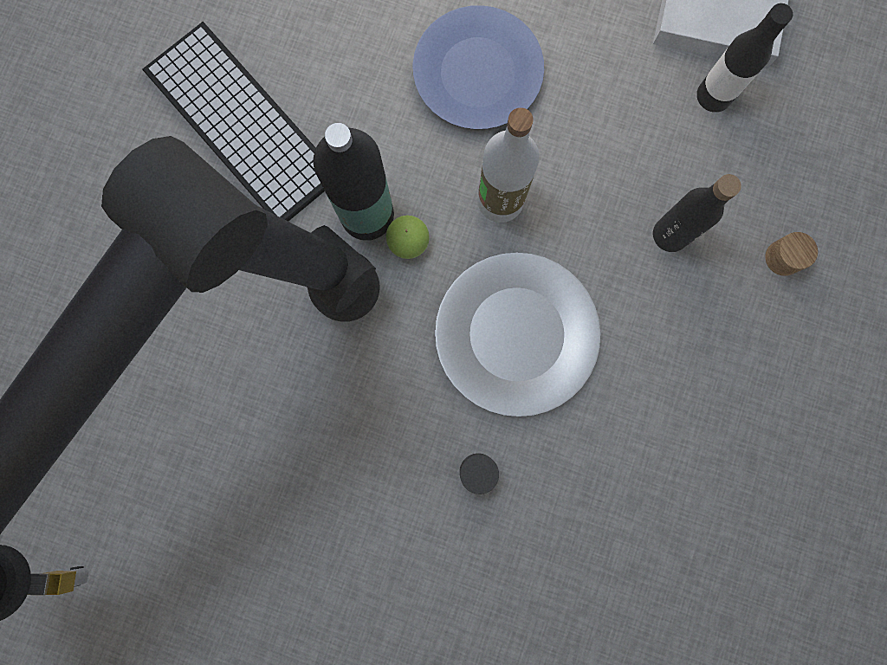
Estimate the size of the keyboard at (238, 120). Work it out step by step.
Actual size: about 35.8 cm
Edge pixels: (173, 45), (310, 202)
Size in pixels = sqrt((310 - 173)^2 + (202 - 45)^2) = 208 px
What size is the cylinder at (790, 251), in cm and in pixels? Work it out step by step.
Actual size: about 5.6 cm
Edge pixels: (783, 237), (799, 270)
Size in pixels = sqrt((799 - 783)^2 + (270 - 237)^2) = 37 px
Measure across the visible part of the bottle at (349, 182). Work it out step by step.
Actual size: about 8.4 cm
Edge pixels: (326, 195), (383, 166)
Size in pixels = sqrt((383 - 326)^2 + (195 - 166)^2) = 64 px
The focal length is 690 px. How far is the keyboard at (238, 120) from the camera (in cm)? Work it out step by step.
Distance from the camera = focal length * actual size / size in pixels = 690 * 35.8 / 208 = 118.8 cm
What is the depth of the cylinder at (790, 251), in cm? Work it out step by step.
Distance from the camera = focal length * actual size / size in pixels = 690 * 5.6 / 37 = 104.4 cm
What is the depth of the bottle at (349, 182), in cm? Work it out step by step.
Distance from the camera = focal length * actual size / size in pixels = 690 * 8.4 / 64 = 90.6 cm
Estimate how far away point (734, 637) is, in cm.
103.6
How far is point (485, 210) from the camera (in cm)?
109.5
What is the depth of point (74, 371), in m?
0.55
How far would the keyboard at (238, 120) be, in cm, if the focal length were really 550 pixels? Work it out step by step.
Distance from the camera = focal length * actual size / size in pixels = 550 * 35.8 / 208 = 94.7 cm
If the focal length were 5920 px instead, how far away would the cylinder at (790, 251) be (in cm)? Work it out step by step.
Distance from the camera = focal length * actual size / size in pixels = 5920 * 5.6 / 37 = 896.0 cm
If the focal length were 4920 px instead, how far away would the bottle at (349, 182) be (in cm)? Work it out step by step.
Distance from the camera = focal length * actual size / size in pixels = 4920 * 8.4 / 64 = 645.8 cm
